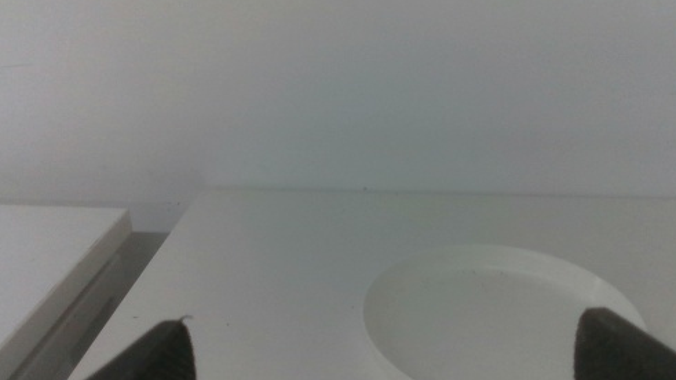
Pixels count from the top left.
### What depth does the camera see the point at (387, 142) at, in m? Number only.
0.622

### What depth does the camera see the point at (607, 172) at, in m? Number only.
0.614

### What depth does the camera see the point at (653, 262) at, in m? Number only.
0.499

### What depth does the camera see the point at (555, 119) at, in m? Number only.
0.595

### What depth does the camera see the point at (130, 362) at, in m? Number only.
0.098

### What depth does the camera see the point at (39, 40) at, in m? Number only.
0.611

